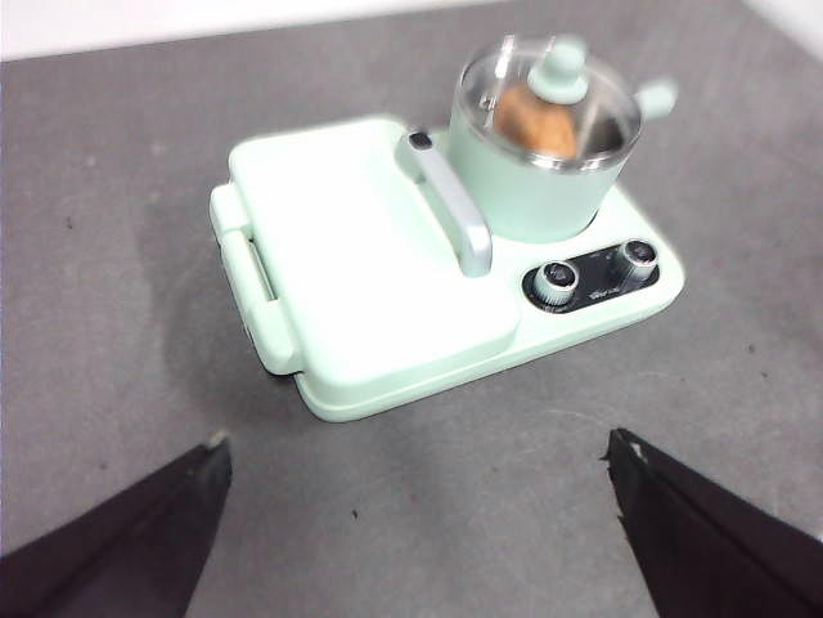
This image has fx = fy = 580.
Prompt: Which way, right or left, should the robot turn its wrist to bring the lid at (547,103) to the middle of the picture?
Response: right

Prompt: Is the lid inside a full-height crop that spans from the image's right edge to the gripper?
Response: yes

